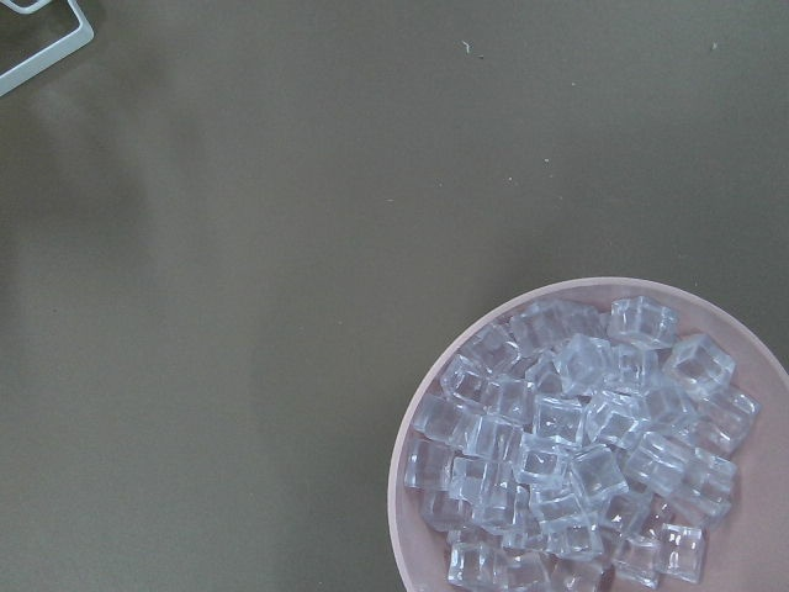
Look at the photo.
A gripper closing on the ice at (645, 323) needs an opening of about 3.2 centimetres.
